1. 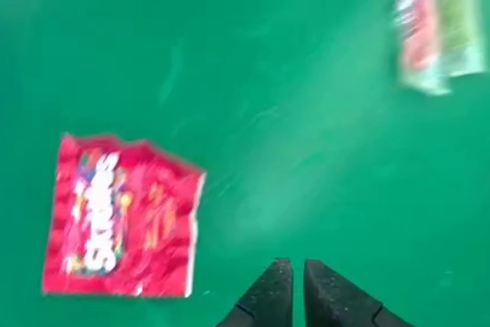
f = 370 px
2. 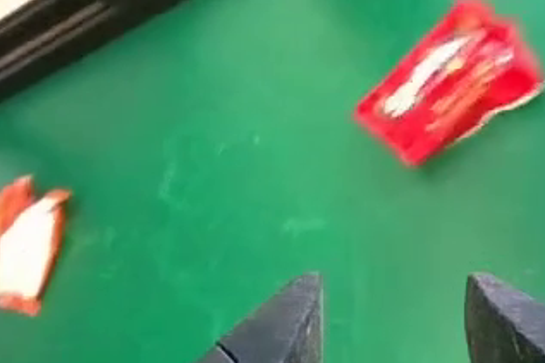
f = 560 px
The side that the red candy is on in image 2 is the right.
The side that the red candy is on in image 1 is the left.
